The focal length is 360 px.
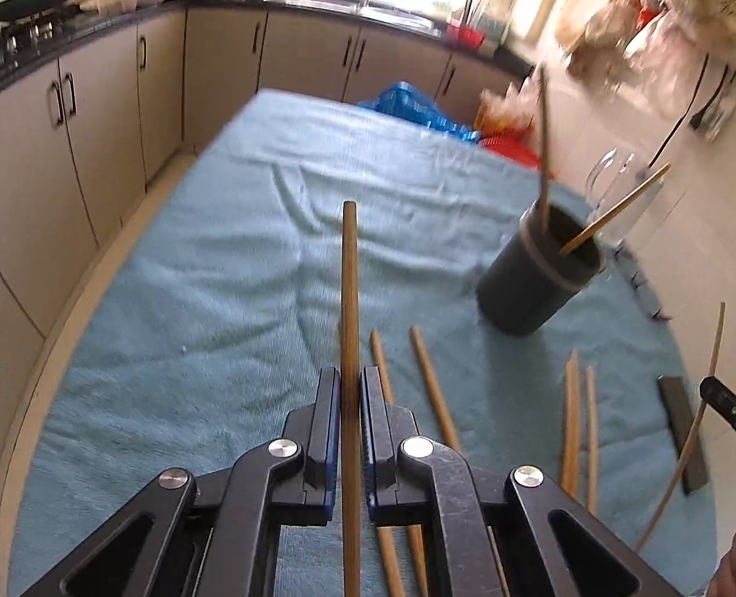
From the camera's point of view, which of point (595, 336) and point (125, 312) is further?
point (595, 336)

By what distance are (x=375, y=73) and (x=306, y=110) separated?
95.8 centimetres

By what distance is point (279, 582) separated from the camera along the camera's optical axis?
5.55 inches

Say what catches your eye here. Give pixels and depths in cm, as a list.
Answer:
- dark cylindrical cup (538, 282): 25.6 cm
- blue towel (214, 270): 25.5 cm

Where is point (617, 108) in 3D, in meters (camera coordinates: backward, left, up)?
(-0.687, -0.692, 0.506)

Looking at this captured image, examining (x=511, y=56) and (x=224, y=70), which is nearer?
(x=224, y=70)

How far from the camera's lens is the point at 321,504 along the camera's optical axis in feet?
0.210

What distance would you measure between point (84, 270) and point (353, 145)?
3.387 ft

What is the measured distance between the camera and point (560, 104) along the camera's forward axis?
950 mm

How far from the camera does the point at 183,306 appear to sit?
0.227m

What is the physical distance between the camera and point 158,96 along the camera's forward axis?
104.5cm

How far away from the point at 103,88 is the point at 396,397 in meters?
1.141

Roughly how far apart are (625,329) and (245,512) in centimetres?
48.1

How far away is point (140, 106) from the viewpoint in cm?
94.3

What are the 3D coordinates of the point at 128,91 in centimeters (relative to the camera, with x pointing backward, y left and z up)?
(-83.2, 78.9, 68.5)

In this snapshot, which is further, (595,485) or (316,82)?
(316,82)

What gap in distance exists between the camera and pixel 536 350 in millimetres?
304

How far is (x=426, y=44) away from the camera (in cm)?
110.4
